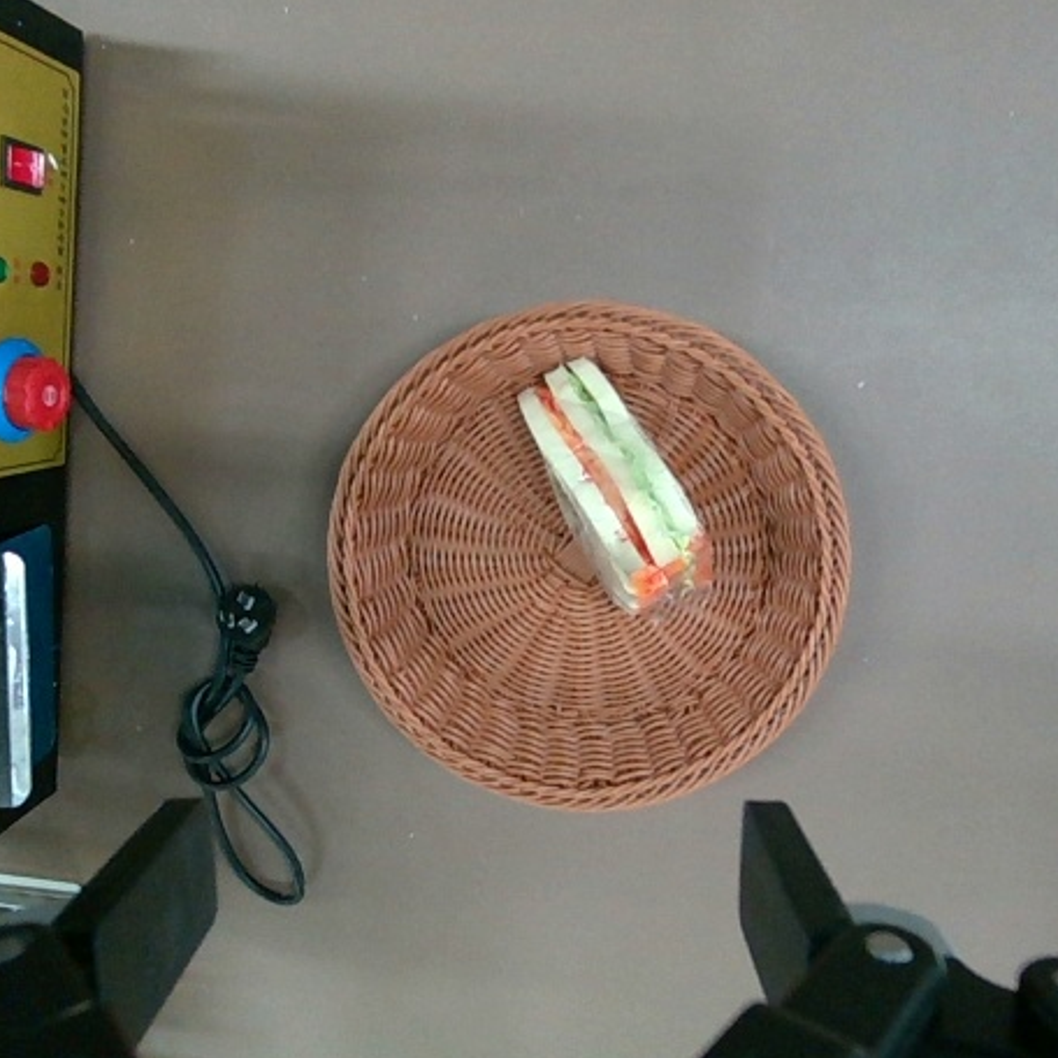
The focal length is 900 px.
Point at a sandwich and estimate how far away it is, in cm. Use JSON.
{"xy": [613, 483], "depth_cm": 45.3}
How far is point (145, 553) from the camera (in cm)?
59.0
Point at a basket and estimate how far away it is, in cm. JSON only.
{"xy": [455, 657], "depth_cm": 57.0}
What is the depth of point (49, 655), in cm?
58.3
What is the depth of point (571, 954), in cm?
61.8
